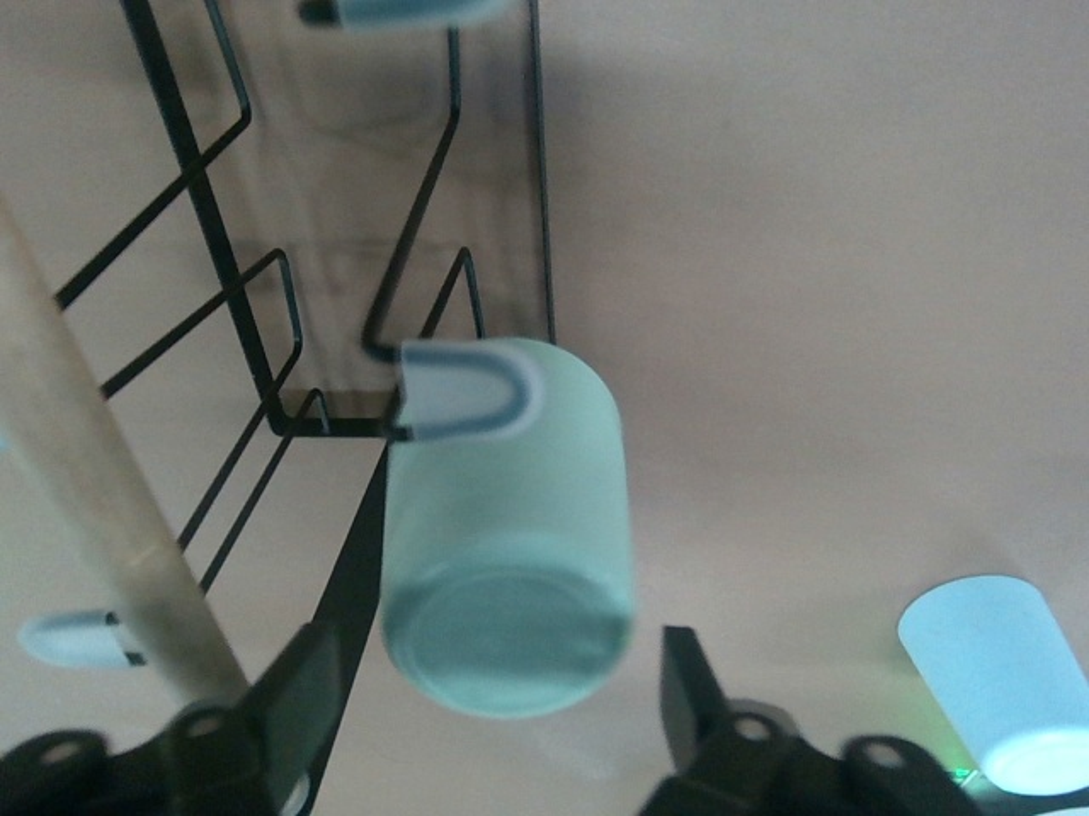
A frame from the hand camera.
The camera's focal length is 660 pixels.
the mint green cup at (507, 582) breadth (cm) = 5.8
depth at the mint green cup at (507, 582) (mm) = 137
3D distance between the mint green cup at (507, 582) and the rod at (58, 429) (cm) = 8.2
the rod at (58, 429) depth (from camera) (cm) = 9.2
